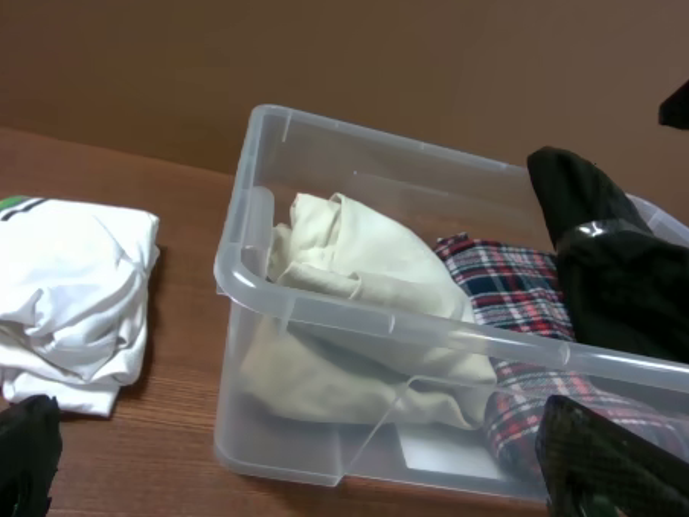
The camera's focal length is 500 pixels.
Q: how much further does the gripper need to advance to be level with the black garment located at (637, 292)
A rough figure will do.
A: approx. 21 centimeters
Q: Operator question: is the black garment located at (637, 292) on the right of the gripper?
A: yes
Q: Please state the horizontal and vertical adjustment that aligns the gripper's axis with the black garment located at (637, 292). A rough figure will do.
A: right: 22 centimeters, then down: 10 centimeters
